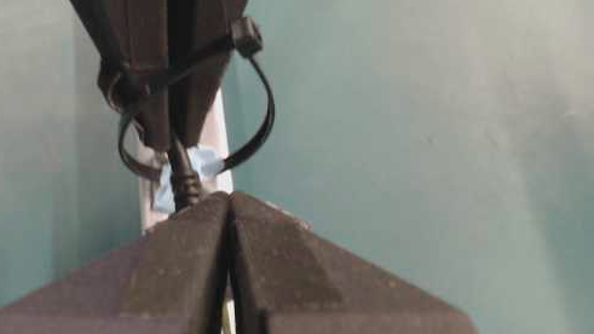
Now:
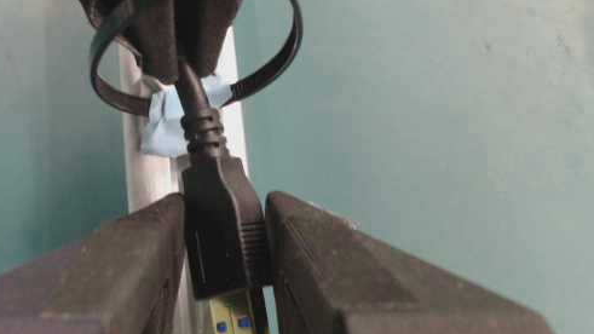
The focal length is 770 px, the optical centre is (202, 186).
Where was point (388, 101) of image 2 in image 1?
[351, 182]
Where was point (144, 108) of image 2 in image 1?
[156, 176]
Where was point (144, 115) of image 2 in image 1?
[156, 181]
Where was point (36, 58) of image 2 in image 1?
[68, 150]
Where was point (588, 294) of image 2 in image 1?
out of view
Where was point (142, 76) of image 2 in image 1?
[154, 154]
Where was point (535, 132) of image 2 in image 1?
[471, 207]
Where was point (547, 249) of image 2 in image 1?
[485, 299]
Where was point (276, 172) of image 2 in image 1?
hidden
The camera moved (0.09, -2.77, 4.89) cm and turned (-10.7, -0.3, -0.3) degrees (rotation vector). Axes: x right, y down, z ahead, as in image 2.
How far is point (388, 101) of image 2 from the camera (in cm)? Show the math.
Same point in image 1: (351, 182)
Lens distortion: small
Without the rotation = (351, 182) rotated by (10.7, 0.3, 0.3) degrees = (358, 37)
Parallax in y = 37 − 101 = -64 px
Pixels from centre = 37 − 186 = -149 px
Depth = (focal length × move down − pixels from centre × move ahead) ÷ parallax = (770 × (-2.77) − (-149) × 4.89) ÷ (-64) = (-2132.9 − (-728.61)) ÷ (-64) = -1404.29 ÷ (-64) = 21.9 cm
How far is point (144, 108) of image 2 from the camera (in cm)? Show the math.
Same point in image 1: (156, 176)
Lens distortion: small
Without the rotation = (156, 176) rotated by (10.7, 0.3, 0.3) degrees = (160, 30)
Parallax in y = 30 − 108 = -78 px
Pixels from centre = 30 − 186 = -156 px
Depth = (focal length × move down − pixels from centre × move ahead) ÷ parallax = (770 × (-2.77) − (-156) × 4.89) ÷ (-78) = (-2132.9 − (-762.84)) ÷ (-78) = -1370.06 ÷ (-78) = 17.6 cm
